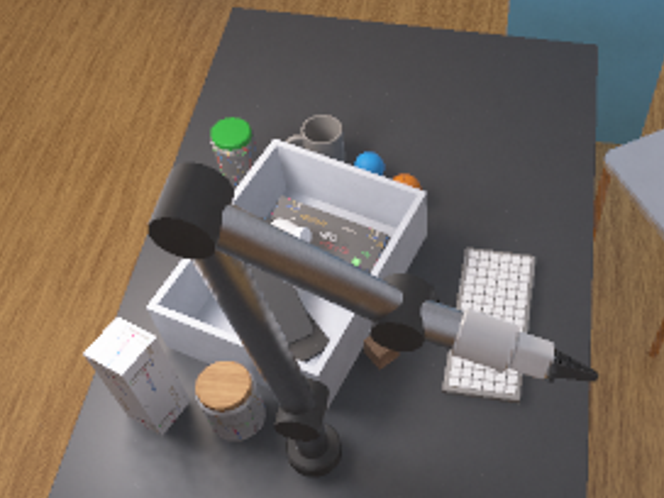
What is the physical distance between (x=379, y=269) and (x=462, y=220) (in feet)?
0.906

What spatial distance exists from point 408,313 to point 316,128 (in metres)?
0.789

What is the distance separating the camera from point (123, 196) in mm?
2837

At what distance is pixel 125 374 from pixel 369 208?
56.0cm

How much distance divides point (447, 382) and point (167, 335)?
0.466m

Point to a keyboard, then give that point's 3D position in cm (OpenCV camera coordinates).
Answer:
(496, 296), at (28.9, 8.2, 143.8)

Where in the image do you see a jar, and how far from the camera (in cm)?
[230, 401], 125.0 cm

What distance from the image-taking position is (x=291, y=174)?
160.1 cm

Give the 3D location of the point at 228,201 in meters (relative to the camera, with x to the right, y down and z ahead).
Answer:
(-0.100, -0.045, 0.864)

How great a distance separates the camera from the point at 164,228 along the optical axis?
83.4 cm

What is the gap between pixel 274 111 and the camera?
5.843ft

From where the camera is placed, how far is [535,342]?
953mm

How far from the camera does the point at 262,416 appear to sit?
1.331m

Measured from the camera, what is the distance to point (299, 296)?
56.54 inches

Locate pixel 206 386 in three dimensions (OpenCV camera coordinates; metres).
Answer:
(-0.185, 0.207, 1.270)

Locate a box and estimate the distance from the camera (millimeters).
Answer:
(137, 374), 1230 millimeters

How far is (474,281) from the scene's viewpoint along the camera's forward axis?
1462 mm
